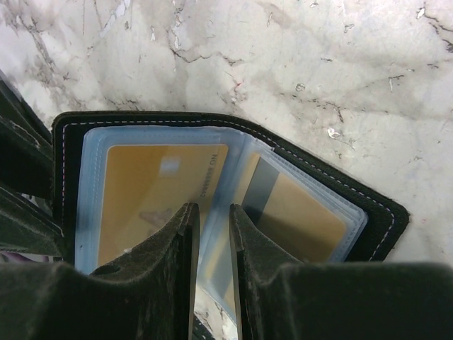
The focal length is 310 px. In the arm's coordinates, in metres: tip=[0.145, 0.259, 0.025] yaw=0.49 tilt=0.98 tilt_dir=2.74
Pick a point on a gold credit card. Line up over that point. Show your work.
Gold credit card: at (161, 176)
Spot straight below the gripper: (221, 208)
Offset right in the picture ≈ -0.007 m
Offset up in the picture ≈ 0.019 m
Picture right, in the arm's axes = (cos(yaw), sin(yaw)) = (cos(0.49), sin(0.49)) = (0.882, 0.471)
Picture up, in the arm's axes = (-sin(yaw), cos(yaw)) = (-0.471, 0.882)
Move = offset right × picture right + offset up × picture up = -0.007 × (0.882, 0.471) + 0.019 × (-0.471, 0.882) = (-0.015, 0.013) m
New position = tip + move = (0.145, 0.259) + (-0.015, 0.013) = (0.130, 0.272) m
Length of the move = √((-0.015)² + 0.013²) = 0.01985 m
Lined up before the move (within 0.02 m)? 0.01985 < 0.02, so yes
